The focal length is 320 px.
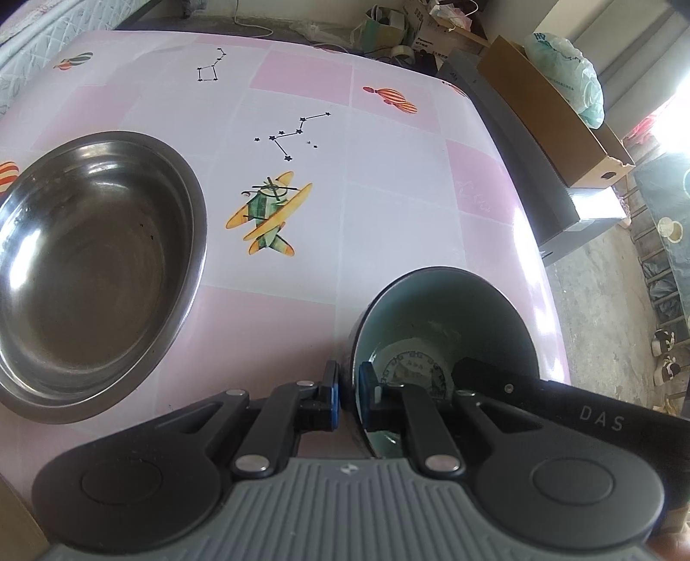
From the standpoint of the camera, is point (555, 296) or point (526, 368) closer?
point (526, 368)

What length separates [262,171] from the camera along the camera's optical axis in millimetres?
219

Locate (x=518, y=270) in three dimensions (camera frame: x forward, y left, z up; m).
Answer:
(0.260, -0.153, 0.021)

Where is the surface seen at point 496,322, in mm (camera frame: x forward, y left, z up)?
(168, -84, -16)

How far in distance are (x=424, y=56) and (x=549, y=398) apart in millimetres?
1373

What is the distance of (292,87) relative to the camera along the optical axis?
267 millimetres

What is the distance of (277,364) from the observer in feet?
0.574

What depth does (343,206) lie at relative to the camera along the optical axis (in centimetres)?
22.7

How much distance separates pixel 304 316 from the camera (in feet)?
0.622

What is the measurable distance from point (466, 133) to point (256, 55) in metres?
0.255

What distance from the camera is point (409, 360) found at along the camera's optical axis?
0.603 feet

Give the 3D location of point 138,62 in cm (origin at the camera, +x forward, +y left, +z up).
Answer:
(22.9, 23.3, 25.8)

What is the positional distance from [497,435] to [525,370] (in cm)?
11.0

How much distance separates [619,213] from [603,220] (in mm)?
125

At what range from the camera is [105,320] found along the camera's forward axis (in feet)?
0.486

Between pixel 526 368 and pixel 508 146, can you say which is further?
pixel 508 146

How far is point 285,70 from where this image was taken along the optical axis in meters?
0.276

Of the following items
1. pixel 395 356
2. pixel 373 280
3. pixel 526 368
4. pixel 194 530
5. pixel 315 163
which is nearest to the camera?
pixel 194 530

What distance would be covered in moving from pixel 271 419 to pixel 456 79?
2.937 ft

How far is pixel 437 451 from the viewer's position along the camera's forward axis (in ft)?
0.208

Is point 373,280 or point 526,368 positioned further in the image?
point 373,280

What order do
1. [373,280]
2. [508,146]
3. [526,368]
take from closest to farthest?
[526,368]
[373,280]
[508,146]

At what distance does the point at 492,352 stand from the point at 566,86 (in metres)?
0.733
